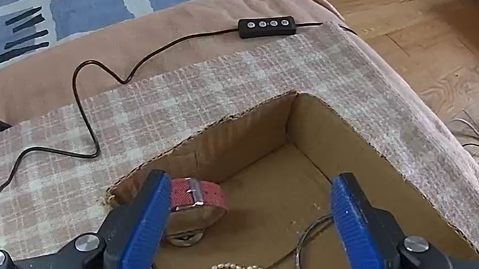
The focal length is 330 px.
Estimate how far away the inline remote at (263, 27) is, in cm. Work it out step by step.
Actual size ≈ 7.1 cm
Edge pixels: (237, 29), (296, 25)
Apparent size = √((296 − 237)² + (29 − 25)²) = 59 px
Distance from the camera = focal length × actual size / apparent size = 330 × 7.1 / 59 = 39.7 cm
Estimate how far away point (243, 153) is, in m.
0.26
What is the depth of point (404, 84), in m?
0.38
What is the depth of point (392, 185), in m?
0.21
